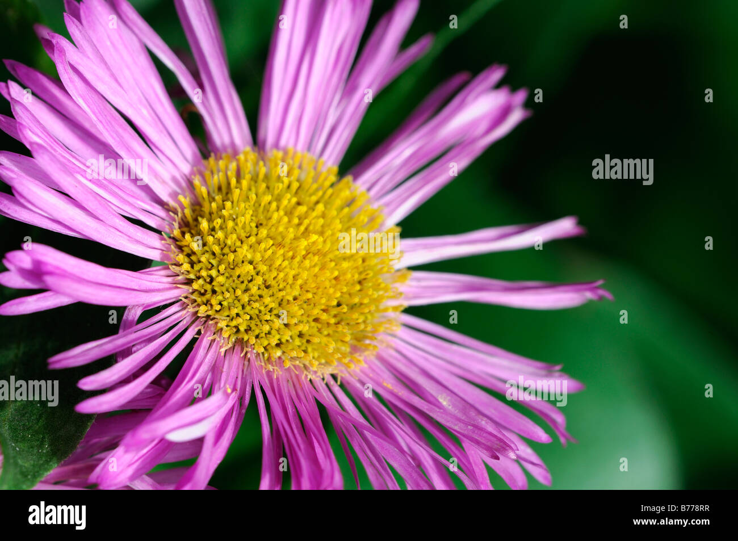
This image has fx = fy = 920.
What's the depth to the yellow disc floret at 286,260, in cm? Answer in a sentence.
Its depth is about 5 centimetres.

